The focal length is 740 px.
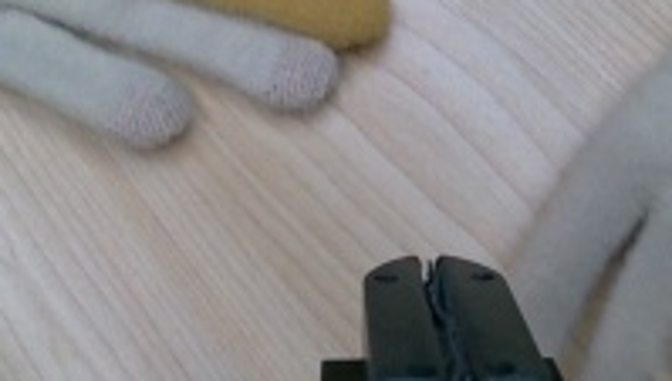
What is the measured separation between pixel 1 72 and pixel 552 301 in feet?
0.514

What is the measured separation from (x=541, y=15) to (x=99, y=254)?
13.7cm

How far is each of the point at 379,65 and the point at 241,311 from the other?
0.077 metres

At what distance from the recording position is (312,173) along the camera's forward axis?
0.650 feet

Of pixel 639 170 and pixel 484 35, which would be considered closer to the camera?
pixel 639 170

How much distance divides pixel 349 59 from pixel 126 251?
0.080 meters

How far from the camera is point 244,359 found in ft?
0.606

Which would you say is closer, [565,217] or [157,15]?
[565,217]

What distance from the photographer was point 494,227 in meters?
0.192

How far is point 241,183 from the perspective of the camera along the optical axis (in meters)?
0.198

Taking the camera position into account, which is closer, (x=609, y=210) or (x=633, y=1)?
(x=609, y=210)

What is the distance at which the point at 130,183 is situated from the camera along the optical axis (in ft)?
0.655

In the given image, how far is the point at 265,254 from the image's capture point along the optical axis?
7.57 inches

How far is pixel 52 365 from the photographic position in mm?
186

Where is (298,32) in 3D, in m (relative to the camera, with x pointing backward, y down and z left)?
(-0.205, -0.043, 0.010)

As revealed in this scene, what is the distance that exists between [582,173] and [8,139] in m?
0.153

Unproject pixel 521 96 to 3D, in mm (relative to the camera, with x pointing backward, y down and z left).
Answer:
(-202, -25, -51)

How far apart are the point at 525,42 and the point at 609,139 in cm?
3.7

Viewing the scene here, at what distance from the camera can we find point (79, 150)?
0.203m

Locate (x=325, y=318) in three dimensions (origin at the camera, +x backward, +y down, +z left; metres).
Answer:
(-0.187, 0.033, 0.002)

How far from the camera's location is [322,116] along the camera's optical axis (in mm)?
203
